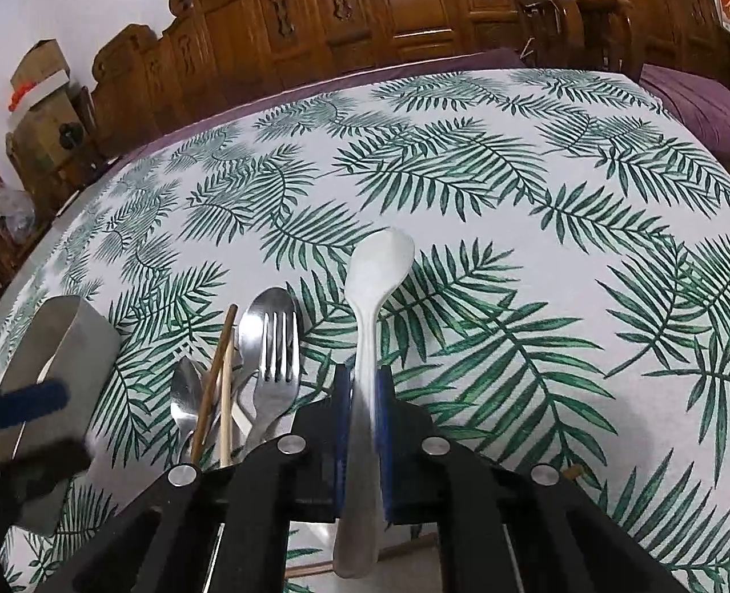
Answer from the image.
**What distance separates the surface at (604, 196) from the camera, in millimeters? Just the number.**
211

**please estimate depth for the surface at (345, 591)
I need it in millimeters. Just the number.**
109

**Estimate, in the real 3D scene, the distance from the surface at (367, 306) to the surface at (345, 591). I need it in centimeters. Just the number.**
12.4

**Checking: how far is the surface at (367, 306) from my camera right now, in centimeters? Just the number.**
13.8

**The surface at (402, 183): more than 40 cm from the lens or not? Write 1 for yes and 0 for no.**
0

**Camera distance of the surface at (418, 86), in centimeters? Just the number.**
44.6

